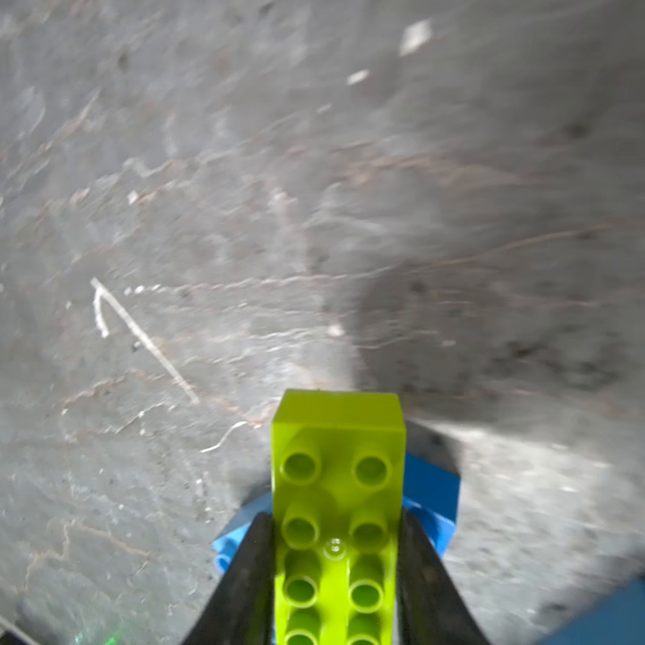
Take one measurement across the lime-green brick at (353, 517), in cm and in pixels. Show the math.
Real size: about 3.0 cm
Edges: (274, 517), (400, 517)
Size in the image = 400 - 274 = 126 px
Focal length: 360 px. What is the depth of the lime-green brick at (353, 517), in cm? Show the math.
Depth = focal length * real size / size in the image = 360 * 3.0 / 126 = 8.6 cm
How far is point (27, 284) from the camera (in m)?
0.181
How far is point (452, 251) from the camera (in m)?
0.101
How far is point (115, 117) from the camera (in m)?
0.132
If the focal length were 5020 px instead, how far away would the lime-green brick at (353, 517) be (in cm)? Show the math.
Depth = focal length * real size / size in the image = 5020 * 3.0 / 126 = 119.5 cm
